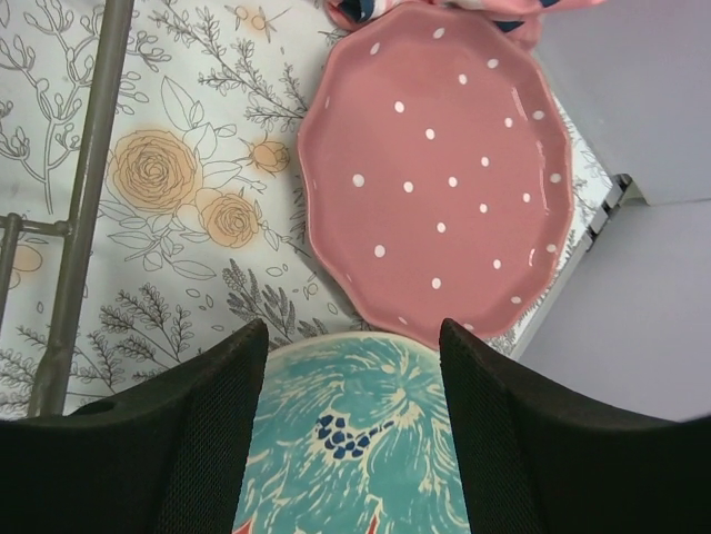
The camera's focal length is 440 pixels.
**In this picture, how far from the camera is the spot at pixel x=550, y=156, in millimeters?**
approximately 295 mm

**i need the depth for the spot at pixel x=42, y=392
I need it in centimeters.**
approximately 13.7 cm

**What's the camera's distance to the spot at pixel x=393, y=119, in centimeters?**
approximately 24.7 cm

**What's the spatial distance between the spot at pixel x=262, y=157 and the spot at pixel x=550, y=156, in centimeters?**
approximately 19.4 cm

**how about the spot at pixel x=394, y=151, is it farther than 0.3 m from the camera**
no

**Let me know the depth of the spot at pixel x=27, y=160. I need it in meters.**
approximately 0.181 m

